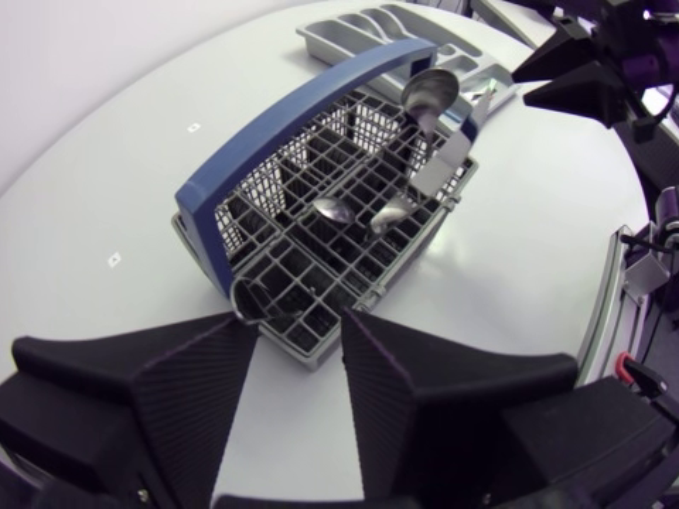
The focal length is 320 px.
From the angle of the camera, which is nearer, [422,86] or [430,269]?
[422,86]

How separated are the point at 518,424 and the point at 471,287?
319 millimetres

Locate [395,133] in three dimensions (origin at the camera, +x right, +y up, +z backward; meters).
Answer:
(0.048, 0.099, -0.250)

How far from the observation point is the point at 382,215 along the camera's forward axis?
21.9cm

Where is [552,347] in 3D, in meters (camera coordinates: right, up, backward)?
(0.250, -0.112, -0.305)

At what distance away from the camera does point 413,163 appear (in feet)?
0.840

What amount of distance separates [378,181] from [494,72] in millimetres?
494

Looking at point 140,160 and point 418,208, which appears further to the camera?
point 140,160

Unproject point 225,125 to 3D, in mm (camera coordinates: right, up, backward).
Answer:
(-169, 193, -430)

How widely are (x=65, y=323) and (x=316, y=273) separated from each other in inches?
13.29

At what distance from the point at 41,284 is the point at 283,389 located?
36.4 cm

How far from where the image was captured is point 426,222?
22.3cm

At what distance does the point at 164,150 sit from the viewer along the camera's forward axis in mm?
406

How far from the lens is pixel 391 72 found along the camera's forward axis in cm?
49.4

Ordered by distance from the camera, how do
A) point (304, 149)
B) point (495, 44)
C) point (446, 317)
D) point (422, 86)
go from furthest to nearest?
point (495, 44), point (446, 317), point (304, 149), point (422, 86)

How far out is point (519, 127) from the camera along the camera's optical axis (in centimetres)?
46.4

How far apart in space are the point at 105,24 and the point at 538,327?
843 millimetres

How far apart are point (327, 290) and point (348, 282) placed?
0.057 feet

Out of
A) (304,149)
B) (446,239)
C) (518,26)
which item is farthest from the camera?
(518,26)

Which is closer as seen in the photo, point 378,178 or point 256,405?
point 378,178

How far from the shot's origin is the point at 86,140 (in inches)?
16.40

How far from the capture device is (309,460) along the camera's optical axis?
0.826ft

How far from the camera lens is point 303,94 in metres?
0.139
